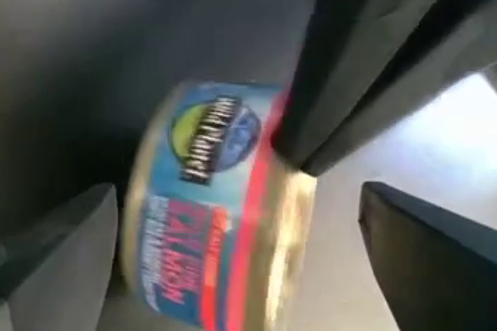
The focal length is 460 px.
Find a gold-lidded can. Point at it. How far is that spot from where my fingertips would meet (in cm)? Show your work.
Where the fingertips would meet: at (242, 202), depth ≈ 10.9 cm
Gold-lidded can: at (217, 198), depth ≈ 11.8 cm
Forward = object depth − fingertip depth = 11.8 − 10.9 = 0.9 cm
Right of the fingertips ≈ -0.5 cm
Down from the fingertips ≈ 0.0 cm
Distance = √(forward² + right² + down²) = √(0.9² + (-0.5)² + 0.0²) = 1.0 cm
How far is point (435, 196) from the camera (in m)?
0.356
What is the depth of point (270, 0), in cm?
28.0
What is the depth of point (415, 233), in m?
0.083
